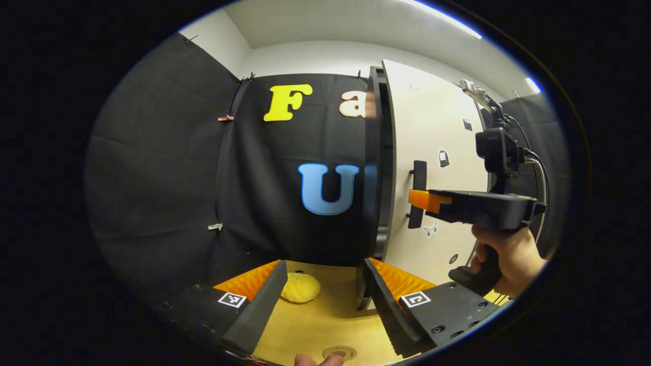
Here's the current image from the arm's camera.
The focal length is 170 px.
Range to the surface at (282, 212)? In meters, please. 0.937 m
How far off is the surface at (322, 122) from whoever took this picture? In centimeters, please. 92.9 cm
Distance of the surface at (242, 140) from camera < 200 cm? yes
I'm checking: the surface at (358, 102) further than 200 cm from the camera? no
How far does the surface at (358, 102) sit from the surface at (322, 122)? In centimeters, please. 29.3 cm
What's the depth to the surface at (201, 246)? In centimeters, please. 64.6 cm
